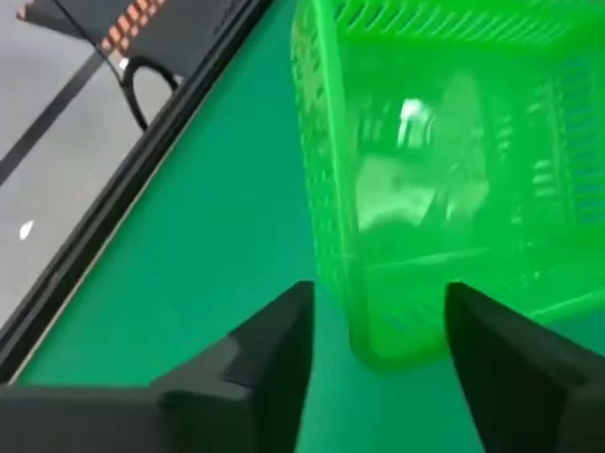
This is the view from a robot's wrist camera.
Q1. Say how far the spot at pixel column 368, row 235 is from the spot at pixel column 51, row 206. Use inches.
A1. 61.0

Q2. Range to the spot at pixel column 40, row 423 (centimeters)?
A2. 3.7

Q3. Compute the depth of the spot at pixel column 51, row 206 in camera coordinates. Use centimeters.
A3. 145.7

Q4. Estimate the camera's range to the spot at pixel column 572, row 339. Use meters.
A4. 0.303

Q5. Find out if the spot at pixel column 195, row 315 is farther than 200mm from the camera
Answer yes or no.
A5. Yes.

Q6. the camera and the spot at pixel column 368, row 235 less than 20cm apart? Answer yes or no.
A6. Yes.

